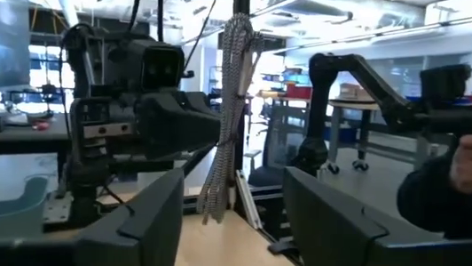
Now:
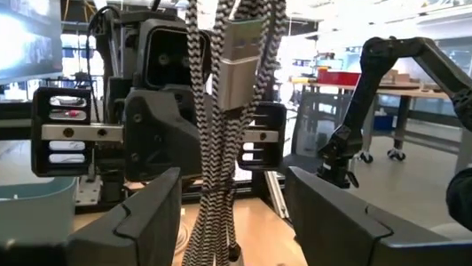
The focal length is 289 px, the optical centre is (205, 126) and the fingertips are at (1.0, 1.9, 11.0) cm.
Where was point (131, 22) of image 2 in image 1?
[112, 40]
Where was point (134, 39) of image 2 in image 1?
[111, 54]
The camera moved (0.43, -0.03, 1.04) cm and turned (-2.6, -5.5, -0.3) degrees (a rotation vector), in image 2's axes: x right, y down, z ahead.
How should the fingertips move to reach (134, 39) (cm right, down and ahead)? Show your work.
In image 1: (111, 54)
Lens distortion: small
With the camera's turn undone = (111, 54) rotated by (2.6, 5.5, 0.3) degrees = (140, 42)
Parallax in x = 140 − 134 = 6 px, too small to triangulate
Depth by eye ≈ 26.5 cm
Right of the camera = (x − centre x) × depth / focal length = (134 − 205) × 26.5 / 289 = -6.5 cm
Down from the camera = (y − centre y) × depth / focal length = (39 − 126) × 26.5 / 289 = -8.0 cm
Offset = (right, down, depth) − fingertips = (-6.5, -8.0, 26.5) − (1.0, 1.9, 11.0) = (-7.5, -9.9, 15.5) cm
Between the fingers? no
